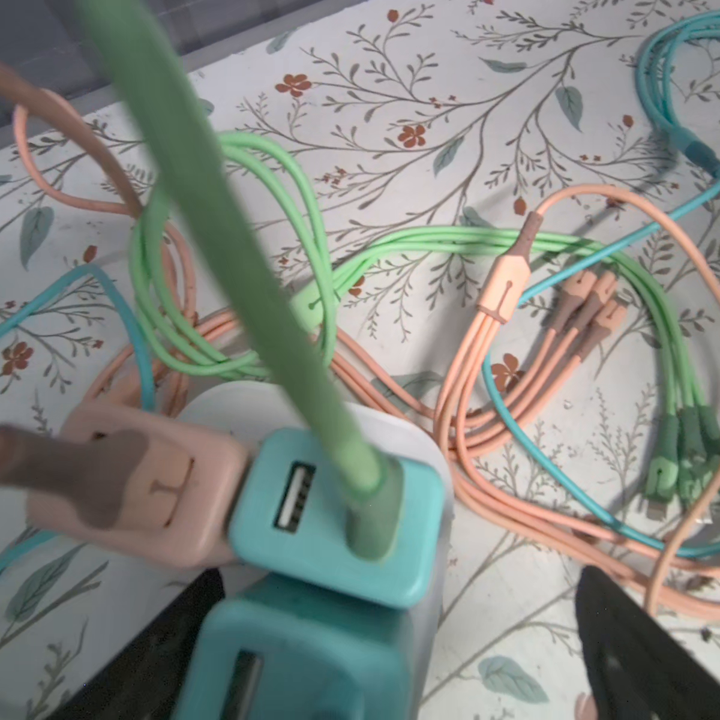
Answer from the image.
Q: How far is the fingertip position from the teal square plug at (276,498)? Use cm.
A: approx. 3.8 cm
